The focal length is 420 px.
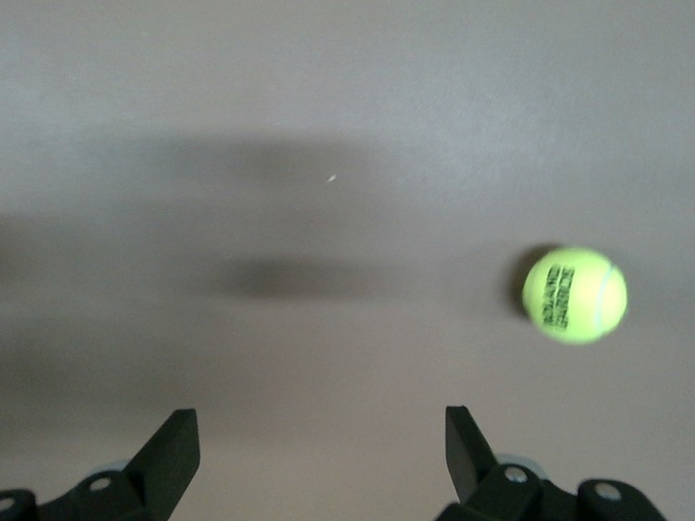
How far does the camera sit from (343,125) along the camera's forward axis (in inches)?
12.41

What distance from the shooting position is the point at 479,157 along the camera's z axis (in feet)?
1.046

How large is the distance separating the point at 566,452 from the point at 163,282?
1.274 ft

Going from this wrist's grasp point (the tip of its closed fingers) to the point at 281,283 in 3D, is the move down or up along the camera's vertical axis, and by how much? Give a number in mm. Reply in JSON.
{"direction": "up", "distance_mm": 42}

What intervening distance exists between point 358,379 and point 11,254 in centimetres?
31.0

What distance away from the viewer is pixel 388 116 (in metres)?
0.313

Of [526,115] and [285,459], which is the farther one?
[285,459]

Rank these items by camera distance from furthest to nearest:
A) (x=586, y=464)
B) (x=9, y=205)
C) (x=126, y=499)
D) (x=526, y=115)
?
(x=586, y=464) → (x=9, y=205) → (x=526, y=115) → (x=126, y=499)

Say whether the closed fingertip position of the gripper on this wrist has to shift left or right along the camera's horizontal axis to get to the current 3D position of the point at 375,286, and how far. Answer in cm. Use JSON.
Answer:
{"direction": "right", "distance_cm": 3.1}

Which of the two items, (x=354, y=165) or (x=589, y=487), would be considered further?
(x=354, y=165)

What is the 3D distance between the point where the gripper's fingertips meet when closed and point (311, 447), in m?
0.250

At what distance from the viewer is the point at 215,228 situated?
0.338 m

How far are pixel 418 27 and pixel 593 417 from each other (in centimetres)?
35.7

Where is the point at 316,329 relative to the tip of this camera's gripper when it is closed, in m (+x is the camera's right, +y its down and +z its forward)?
(-0.018, -0.003, 0.193)

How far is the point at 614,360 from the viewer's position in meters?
0.358

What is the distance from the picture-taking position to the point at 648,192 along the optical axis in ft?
1.056

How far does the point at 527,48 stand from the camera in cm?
29.9

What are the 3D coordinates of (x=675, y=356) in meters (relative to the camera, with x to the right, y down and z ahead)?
(0.278, 0.081, 0.355)

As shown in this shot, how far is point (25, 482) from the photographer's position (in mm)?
404

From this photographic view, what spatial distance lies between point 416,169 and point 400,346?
148 millimetres

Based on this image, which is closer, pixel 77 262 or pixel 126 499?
pixel 126 499

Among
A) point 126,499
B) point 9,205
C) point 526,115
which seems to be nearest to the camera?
point 126,499

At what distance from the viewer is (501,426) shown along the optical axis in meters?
0.376

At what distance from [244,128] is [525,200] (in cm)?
22.2

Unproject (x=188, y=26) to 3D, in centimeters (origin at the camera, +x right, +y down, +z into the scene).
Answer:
(-11.7, -17.1, 30.1)

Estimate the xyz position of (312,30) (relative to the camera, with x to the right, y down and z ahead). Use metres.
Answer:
(-0.027, -0.166, 0.300)

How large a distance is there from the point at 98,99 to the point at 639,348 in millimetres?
481
